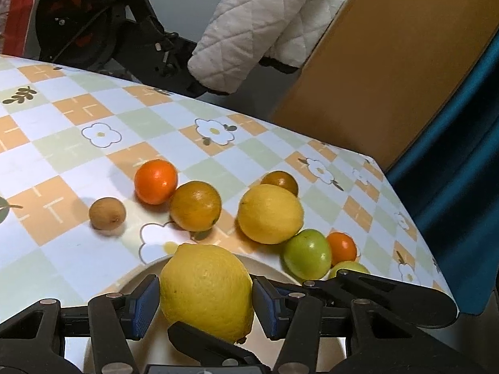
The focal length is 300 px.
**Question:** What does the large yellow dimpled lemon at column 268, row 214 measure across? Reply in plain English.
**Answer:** From the image, the width of the large yellow dimpled lemon at column 268, row 214 is estimated at 6 cm.

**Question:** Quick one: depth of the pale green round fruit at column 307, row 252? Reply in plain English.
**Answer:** From where the picture was taken, the pale green round fruit at column 307, row 252 is about 26 cm away.

